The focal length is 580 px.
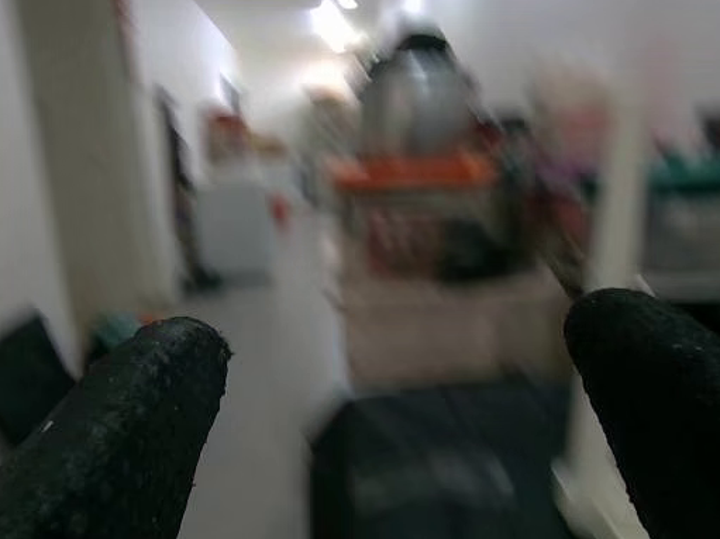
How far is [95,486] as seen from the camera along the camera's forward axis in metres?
0.059

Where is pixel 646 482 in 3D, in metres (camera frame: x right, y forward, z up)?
(0.039, 0.077, -0.029)

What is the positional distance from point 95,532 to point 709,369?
73 millimetres

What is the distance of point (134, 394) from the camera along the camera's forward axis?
70 millimetres

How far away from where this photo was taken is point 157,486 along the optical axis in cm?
7.2

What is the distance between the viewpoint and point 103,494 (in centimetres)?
6.0

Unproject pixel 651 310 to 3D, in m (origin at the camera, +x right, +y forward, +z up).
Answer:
(0.044, 0.086, -0.006)

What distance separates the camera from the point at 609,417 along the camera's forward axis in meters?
0.089

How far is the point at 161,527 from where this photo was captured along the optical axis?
0.239 ft

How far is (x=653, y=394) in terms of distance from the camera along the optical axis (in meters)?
0.077

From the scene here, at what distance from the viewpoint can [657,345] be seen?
0.079 meters

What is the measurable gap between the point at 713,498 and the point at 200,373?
0.229 feet

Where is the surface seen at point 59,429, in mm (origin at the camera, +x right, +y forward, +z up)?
(-34, 64, -18)

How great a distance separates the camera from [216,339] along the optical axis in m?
0.098
